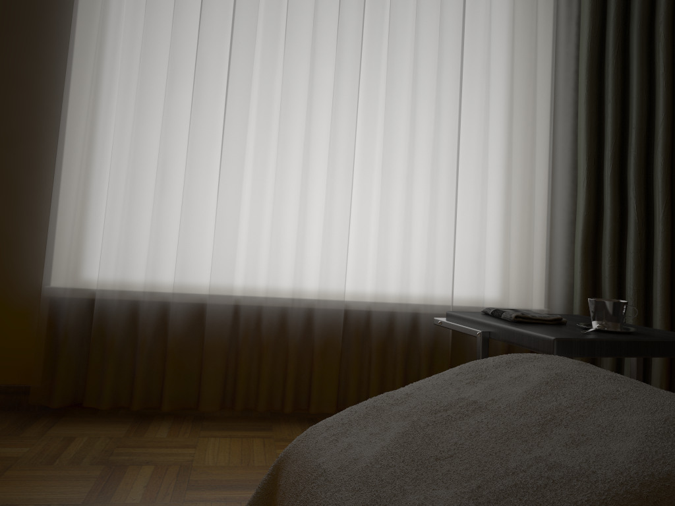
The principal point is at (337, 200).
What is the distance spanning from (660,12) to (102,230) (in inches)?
94.0

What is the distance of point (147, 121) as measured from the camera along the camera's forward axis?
231 centimetres

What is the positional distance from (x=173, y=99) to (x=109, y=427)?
125cm

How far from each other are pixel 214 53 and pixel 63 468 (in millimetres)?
1568

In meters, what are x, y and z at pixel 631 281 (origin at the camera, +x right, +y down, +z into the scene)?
(1.16, 0.32, 2.30)

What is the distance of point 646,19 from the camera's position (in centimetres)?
238

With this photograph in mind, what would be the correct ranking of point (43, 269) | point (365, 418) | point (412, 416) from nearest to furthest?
point (412, 416) < point (365, 418) < point (43, 269)

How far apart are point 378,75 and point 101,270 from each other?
1360mm

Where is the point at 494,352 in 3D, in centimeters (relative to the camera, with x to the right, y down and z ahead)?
(66, 65, 247)

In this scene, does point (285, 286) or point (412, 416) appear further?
point (285, 286)

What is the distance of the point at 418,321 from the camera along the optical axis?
7.98 ft

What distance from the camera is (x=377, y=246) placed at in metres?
2.41

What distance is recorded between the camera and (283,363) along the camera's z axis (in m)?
2.33

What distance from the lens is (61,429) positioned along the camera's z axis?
204 centimetres

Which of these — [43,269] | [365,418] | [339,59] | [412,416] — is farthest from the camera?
[339,59]

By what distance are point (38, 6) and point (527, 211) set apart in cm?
220

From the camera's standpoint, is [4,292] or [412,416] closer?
[412,416]

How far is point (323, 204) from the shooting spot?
2.40m

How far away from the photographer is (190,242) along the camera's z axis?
7.51ft

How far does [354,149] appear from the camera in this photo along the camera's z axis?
2.42 m

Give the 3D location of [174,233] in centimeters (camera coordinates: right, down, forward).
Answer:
(-65, 13, 230)

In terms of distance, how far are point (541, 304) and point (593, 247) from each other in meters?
0.33

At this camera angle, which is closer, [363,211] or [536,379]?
[536,379]
